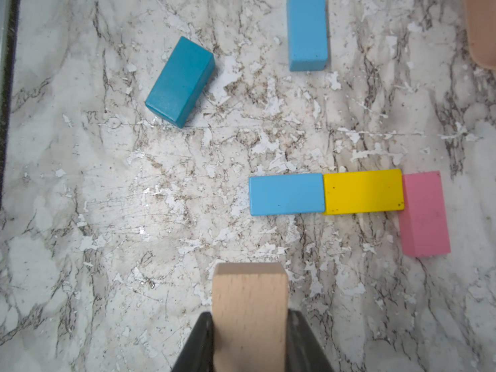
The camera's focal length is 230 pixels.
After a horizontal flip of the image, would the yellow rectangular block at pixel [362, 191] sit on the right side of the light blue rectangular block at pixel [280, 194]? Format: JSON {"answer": "no"}
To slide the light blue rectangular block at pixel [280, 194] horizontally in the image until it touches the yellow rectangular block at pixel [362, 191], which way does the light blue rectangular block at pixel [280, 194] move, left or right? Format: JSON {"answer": "right"}
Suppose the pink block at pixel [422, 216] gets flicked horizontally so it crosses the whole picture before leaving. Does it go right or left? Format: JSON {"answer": "left"}
